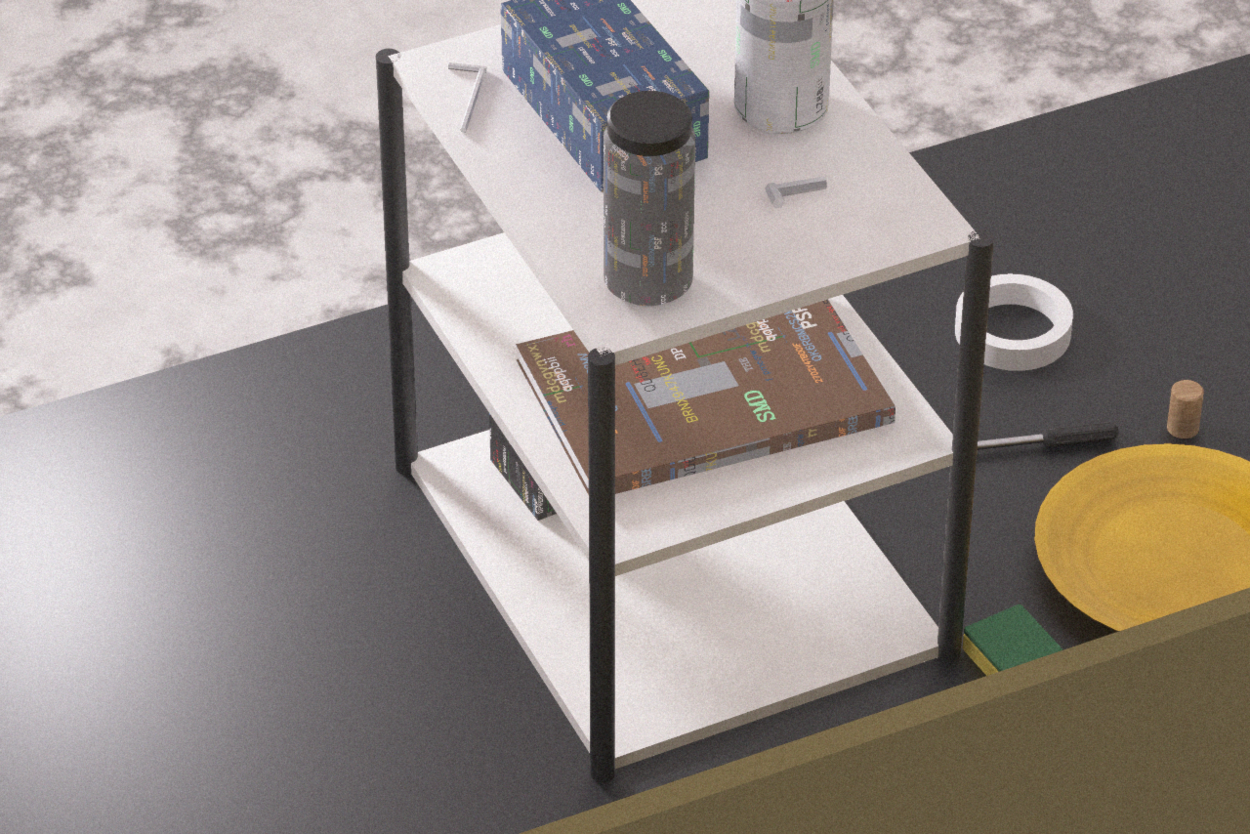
Could you tell me the width of the jar at pixel (648,198)? Answer: around 0.06 metres
What's the range from the camera to the box at pixel (592,69)? Answer: around 3.05 metres
Work out how far the book is from the camera's viewpoint. Answer: around 3.16 metres
Estimate the actual length of the jar at pixel (648,198). Answer: around 0.16 metres
depth of the hex key at pixel (793,188) Answer: around 3.04 metres
